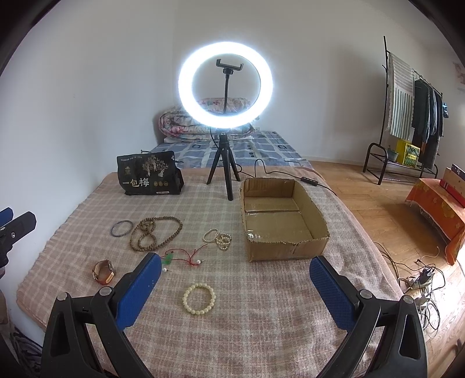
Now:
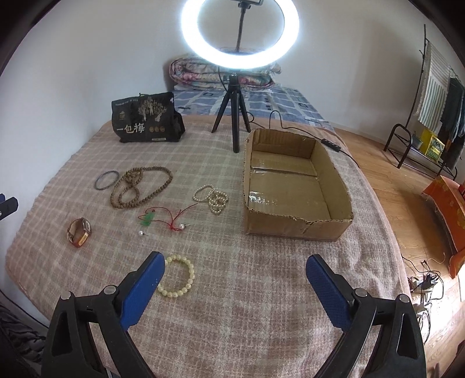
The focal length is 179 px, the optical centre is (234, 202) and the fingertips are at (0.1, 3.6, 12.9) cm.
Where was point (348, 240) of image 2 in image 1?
[331, 254]
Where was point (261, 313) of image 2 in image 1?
[271, 315]
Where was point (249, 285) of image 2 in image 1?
[259, 297]
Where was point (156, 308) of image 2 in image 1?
[188, 324]
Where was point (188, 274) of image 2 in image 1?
[210, 295]
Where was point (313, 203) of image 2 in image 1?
[298, 232]
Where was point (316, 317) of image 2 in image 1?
[315, 311]
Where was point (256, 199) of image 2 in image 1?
[253, 235]
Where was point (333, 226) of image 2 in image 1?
[314, 244]
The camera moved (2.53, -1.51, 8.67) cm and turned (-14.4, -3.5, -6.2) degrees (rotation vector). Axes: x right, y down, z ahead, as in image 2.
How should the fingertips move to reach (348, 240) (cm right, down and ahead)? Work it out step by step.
Match in image 1: (331, 254)
Lens distortion: too large to triangulate
Depth ≈ 26.4 cm
Right of the camera ≈ 20.3 cm
Down from the camera ≈ 6.8 cm
Offset = (right, down, depth) − fingertips = (20.3, 6.8, 26.4) − (0.1, 3.6, 12.9) = (20.2, 3.2, 13.5) cm
Is that point where the fingertips would close? no
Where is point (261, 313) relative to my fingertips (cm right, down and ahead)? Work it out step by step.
Match in image 1: (271, 315)
Lens distortion: too large to triangulate
Depth ≈ 19.1 cm
Right of the camera ≈ 3.4 cm
Down from the camera ≈ 13.9 cm
Offset = (right, down, depth) − fingertips = (3.4, 13.9, 19.1) − (0.1, 3.6, 12.9) = (3.3, 10.3, 6.2) cm
Is that point where the fingertips would close? no
